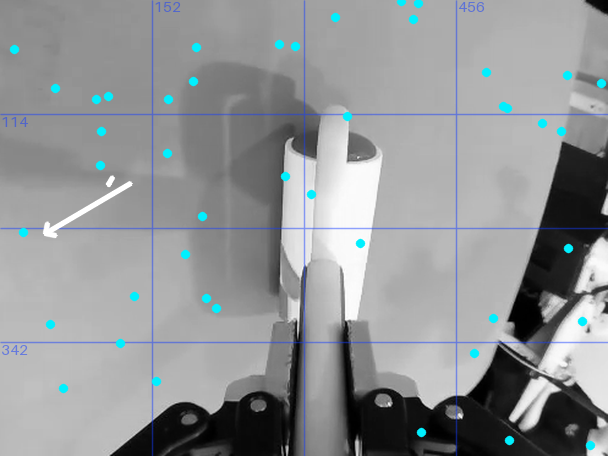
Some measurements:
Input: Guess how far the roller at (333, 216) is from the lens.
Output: 16.2 centimeters
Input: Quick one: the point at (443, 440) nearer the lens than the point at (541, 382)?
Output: yes
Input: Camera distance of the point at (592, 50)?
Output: 215.2 centimeters
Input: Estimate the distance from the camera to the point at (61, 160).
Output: 14.9 centimeters
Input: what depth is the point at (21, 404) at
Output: 17.7 centimeters
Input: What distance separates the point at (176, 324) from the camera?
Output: 21.8 centimeters
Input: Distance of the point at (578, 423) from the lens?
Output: 176.7 centimeters
